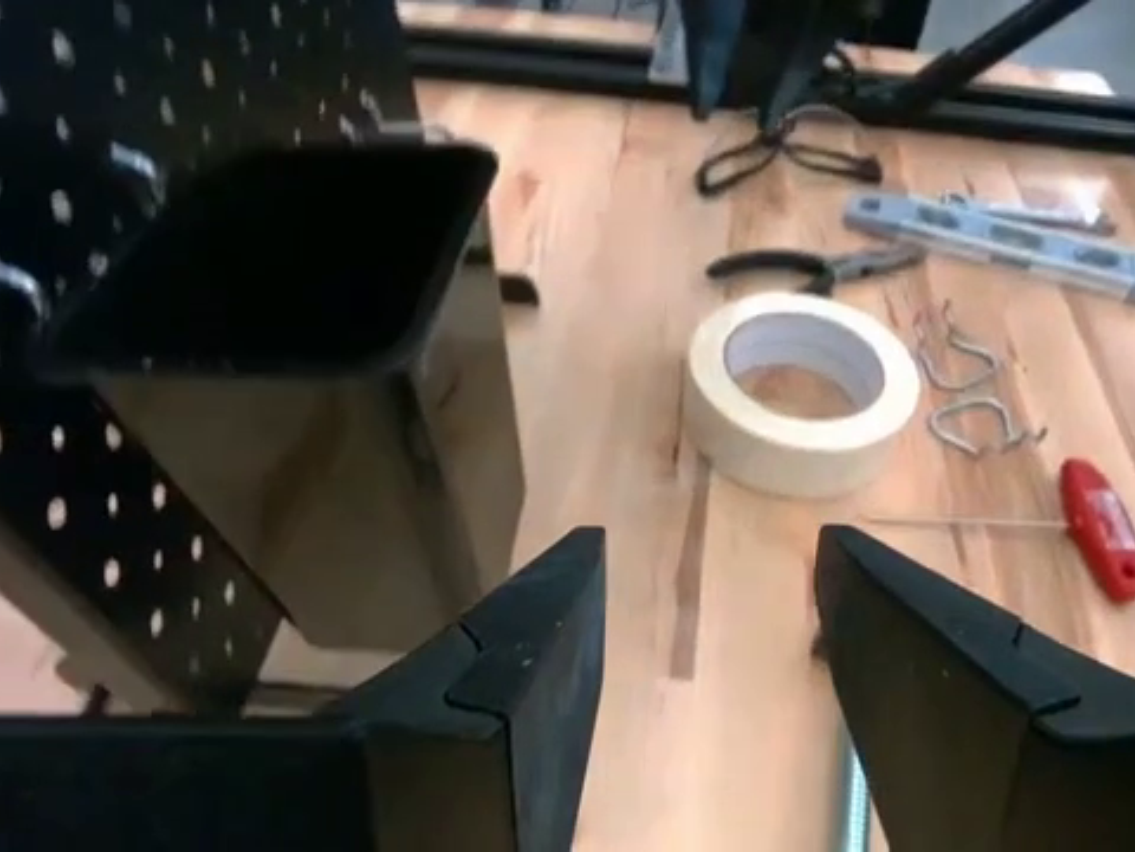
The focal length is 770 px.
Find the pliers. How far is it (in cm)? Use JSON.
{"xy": [845, 268], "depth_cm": 50.0}
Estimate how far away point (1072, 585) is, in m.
0.347
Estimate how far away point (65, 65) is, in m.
0.176
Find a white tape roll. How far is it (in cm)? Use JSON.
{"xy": [793, 457], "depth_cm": 34.8}
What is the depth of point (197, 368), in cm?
14.7
